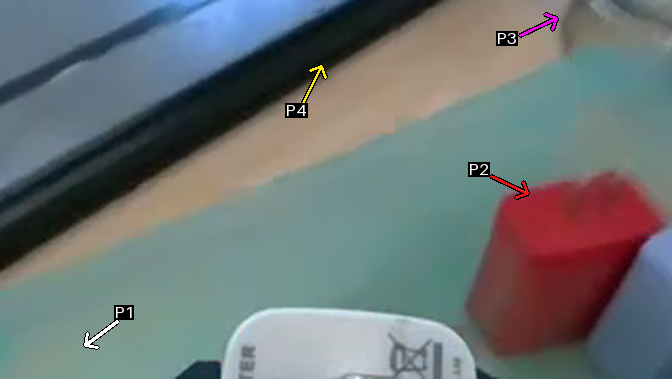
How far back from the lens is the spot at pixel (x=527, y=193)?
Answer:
22.5 cm
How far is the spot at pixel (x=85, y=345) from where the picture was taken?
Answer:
23.5 cm
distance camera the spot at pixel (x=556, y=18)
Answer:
41.8 cm
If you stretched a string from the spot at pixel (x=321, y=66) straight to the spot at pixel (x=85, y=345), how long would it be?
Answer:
19.2 cm
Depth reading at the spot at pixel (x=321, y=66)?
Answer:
36.5 cm
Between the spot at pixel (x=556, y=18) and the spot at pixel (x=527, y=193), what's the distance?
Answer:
22.3 cm
